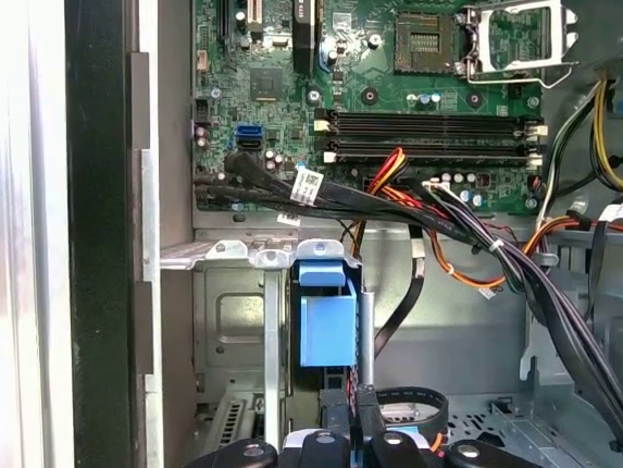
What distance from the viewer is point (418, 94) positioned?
299mm

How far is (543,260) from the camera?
279mm

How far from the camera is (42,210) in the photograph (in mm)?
307

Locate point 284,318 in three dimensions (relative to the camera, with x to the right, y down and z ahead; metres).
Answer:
(-0.010, 0.032, 0.165)

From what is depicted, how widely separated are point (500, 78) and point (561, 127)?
0.056m

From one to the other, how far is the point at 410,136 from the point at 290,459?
23.7 centimetres

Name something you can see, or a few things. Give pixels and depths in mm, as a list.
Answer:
- disk (326,330): 161 mm

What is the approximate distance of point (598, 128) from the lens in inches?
11.13

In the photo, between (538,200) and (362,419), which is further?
(538,200)

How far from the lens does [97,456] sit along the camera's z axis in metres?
0.142

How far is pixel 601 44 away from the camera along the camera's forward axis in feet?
0.828

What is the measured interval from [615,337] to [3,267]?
425 millimetres

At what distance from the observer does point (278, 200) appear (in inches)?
9.35

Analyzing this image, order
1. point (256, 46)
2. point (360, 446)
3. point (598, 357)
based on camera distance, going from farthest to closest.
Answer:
point (256, 46), point (598, 357), point (360, 446)

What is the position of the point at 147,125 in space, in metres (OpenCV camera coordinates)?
(-0.055, -0.036, 0.144)

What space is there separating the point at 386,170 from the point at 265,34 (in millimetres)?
135

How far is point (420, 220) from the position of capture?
0.239m

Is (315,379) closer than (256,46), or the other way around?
(315,379)
